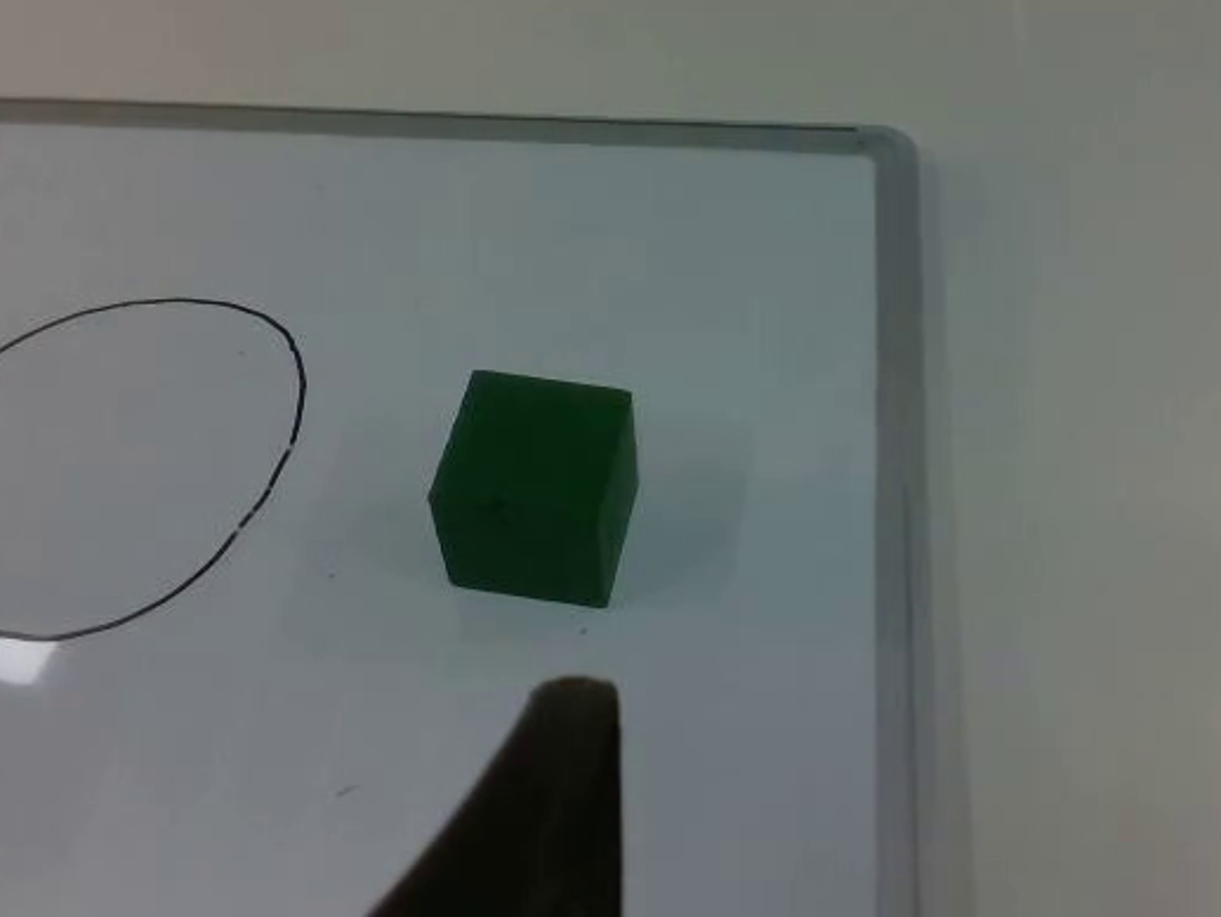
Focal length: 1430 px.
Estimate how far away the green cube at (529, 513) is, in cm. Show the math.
True size: about 6.5 cm
Opposite edges: (517, 595), (549, 381)
Apparent size = sqrt((549 - 517)^2 + (595 - 381)^2) = 216 px
Distance from the camera = focal length * true size / apparent size = 1430 * 6.5 / 216 = 43.0 cm
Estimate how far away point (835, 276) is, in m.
0.522
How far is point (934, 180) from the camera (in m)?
0.560
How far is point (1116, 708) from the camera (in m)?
0.406
